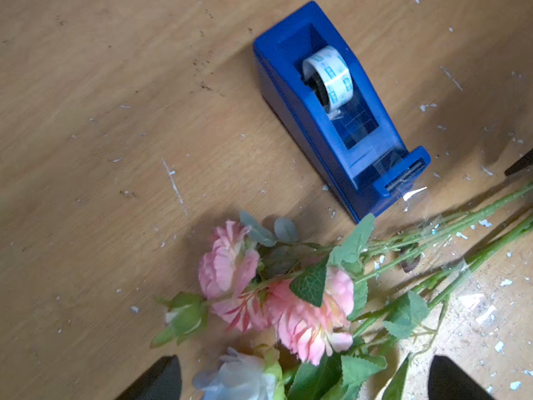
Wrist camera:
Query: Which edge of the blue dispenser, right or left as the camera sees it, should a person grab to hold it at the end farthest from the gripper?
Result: Right
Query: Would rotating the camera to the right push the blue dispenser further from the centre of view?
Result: No
